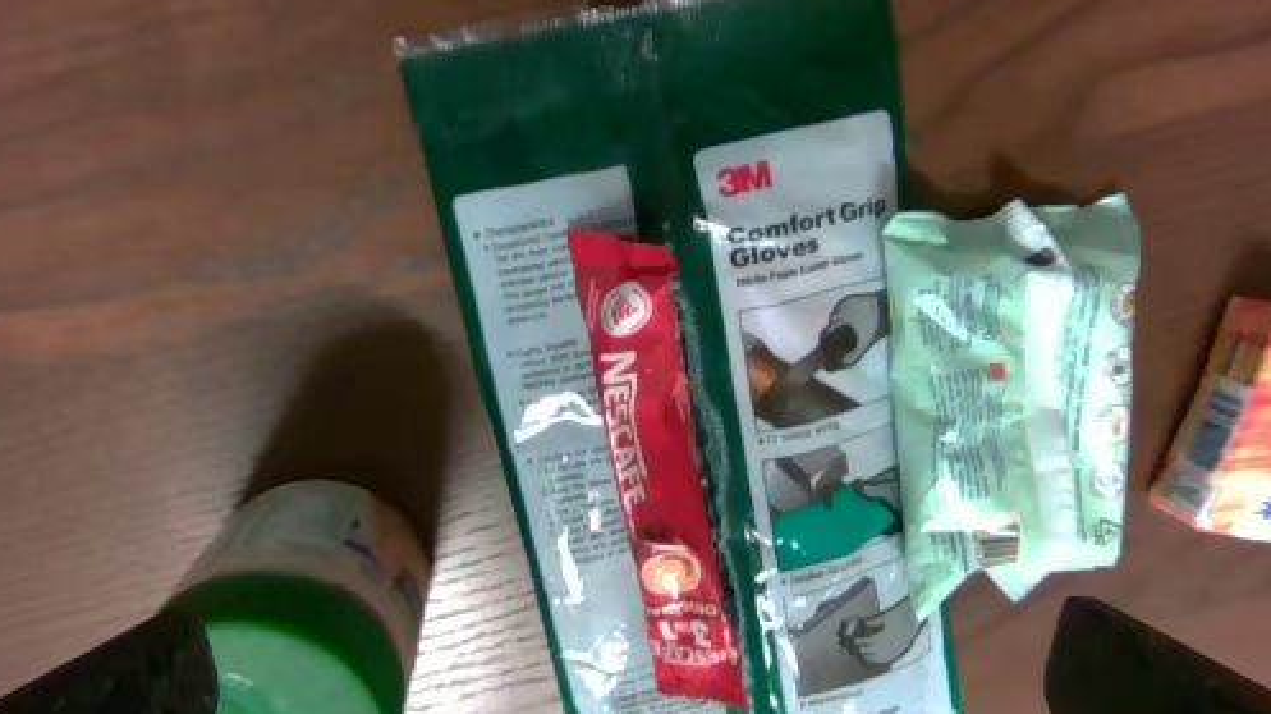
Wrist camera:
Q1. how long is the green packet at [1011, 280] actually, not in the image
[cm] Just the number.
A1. 11.7

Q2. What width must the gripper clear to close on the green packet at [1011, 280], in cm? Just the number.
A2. 7.1

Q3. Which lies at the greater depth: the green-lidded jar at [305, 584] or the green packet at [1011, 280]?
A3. green packet

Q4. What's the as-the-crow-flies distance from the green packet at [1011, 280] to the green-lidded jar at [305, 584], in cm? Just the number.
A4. 20.7

